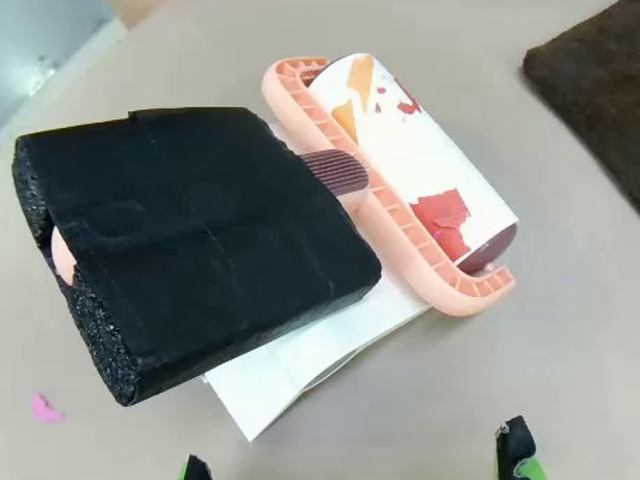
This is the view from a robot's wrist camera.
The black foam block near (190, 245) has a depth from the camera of 12.8 centimetres.
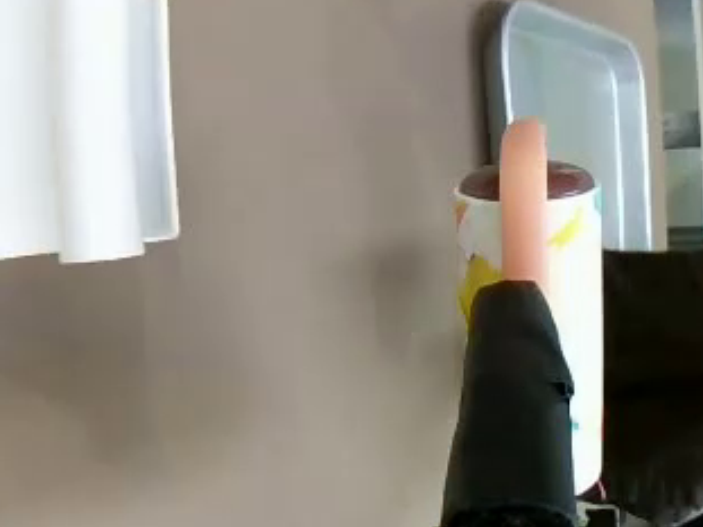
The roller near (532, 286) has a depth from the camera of 17.4 centimetres.
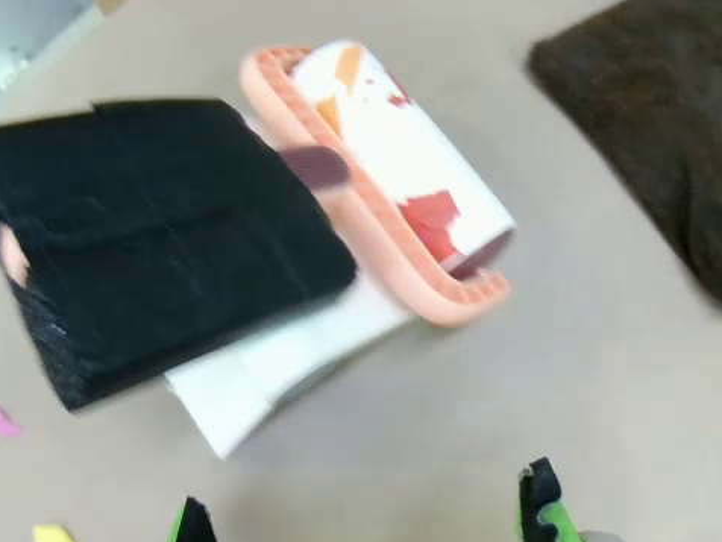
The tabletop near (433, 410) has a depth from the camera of 23.3 centimetres.
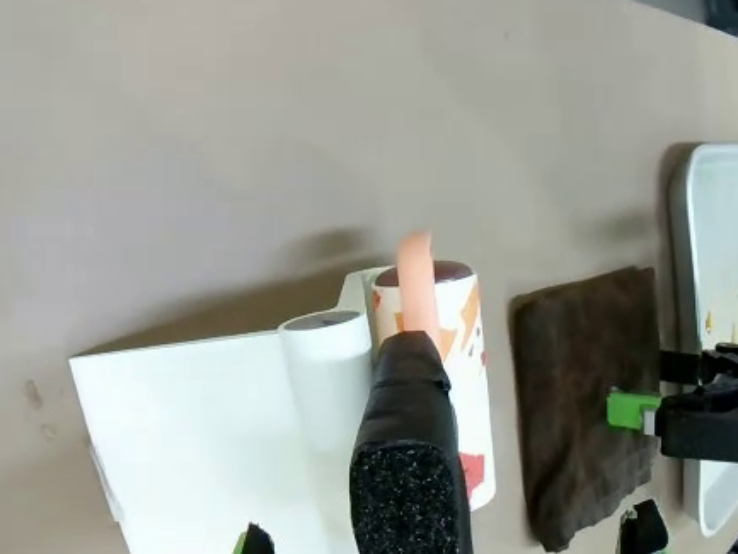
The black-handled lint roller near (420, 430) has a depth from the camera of 11.6 centimetres.
